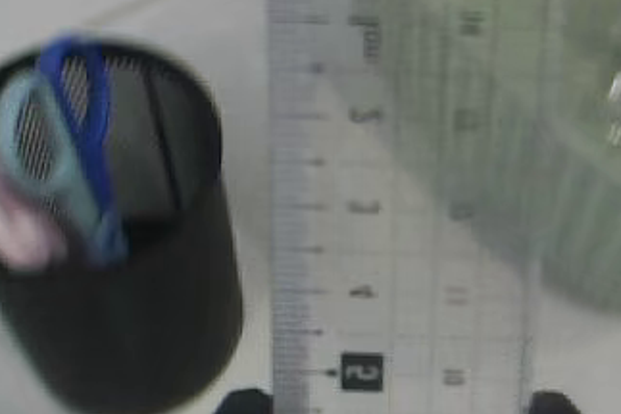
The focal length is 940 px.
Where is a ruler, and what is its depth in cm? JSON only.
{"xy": [402, 307], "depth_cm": 11.3}
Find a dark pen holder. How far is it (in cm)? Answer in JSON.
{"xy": [129, 337], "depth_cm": 29.0}
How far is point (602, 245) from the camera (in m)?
0.324
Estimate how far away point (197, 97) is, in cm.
29.3
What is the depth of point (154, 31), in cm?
43.5
